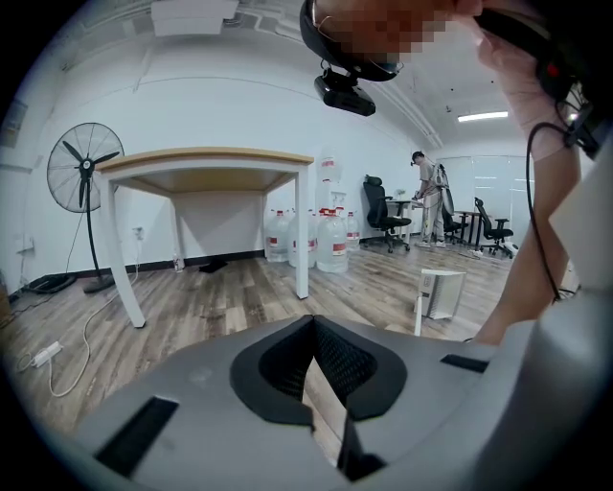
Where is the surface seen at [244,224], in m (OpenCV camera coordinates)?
(-0.654, -0.204, 1.381)

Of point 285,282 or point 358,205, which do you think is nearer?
point 285,282

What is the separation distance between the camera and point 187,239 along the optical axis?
44.46 inches

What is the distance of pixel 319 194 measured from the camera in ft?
5.403

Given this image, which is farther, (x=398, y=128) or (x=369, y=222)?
(x=398, y=128)

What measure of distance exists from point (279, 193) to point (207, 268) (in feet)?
3.406

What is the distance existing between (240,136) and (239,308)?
153.2cm

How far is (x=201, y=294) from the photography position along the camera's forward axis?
748mm

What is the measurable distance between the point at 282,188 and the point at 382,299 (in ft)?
4.573

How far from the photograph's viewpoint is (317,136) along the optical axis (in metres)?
1.563

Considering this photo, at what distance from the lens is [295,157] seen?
57.1cm

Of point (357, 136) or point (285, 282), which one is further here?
point (357, 136)

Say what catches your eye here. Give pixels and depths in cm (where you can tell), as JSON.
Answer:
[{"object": "standing fan", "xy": [81, 158]}, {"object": "white table", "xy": [206, 164], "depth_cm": 43.4}]

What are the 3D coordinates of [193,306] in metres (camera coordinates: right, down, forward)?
(-0.627, 0.333, 0.629)

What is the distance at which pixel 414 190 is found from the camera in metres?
2.958

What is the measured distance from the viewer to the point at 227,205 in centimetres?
126.2

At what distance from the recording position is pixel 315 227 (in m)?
1.191

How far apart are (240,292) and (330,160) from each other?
1557 millimetres
